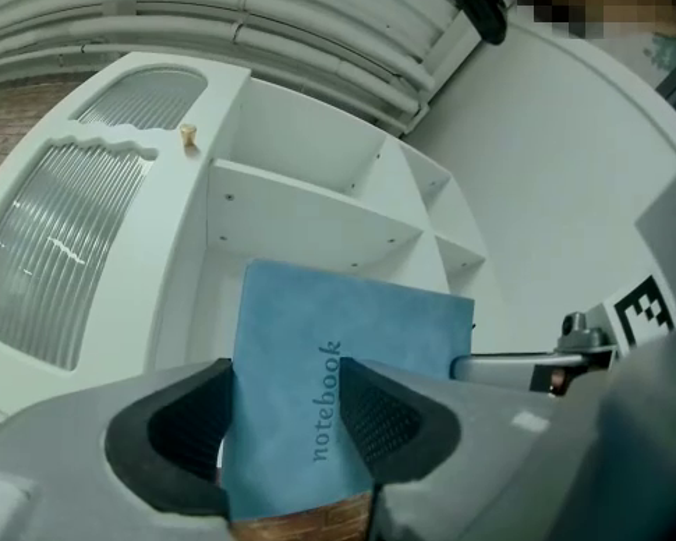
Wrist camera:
Relative to the camera, the notebook at (332, 364) sits at a depth of 12 cm.
The surface at (400, 137) and the surface at (188, 225) are 161 cm apart.
The distance between the camera and the surface at (205, 427) comes out to 7 cm.
Relative to the camera, the surface at (400, 137) sits at a depth of 136 cm.
In the real scene, the notebook at (332, 364) and the surface at (216, 392) are separated by 6 cm, point to point.
The depth of the surface at (141, 364) is 11 cm.
Measured in 3D, the distance from the surface at (120, 180) to the surface at (141, 364) is 19 cm.
